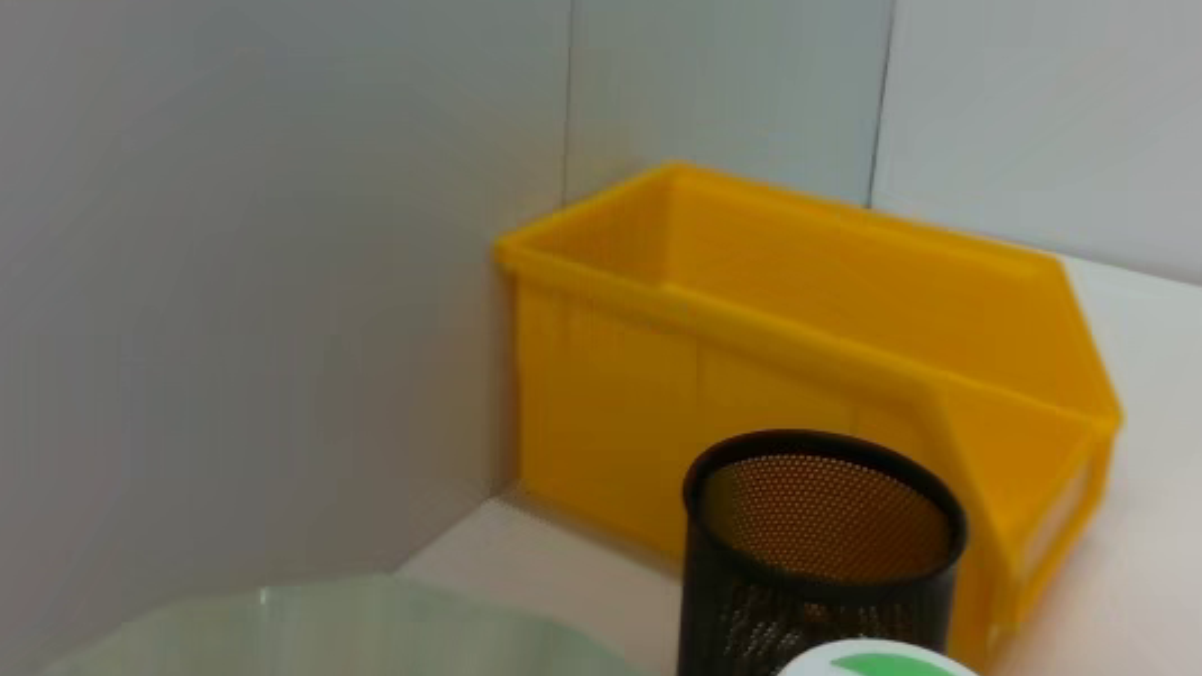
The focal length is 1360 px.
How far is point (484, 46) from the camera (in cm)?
52.2
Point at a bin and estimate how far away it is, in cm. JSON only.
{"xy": [800, 335], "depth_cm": 48.2}
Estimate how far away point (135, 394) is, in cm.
40.9
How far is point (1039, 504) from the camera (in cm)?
49.5
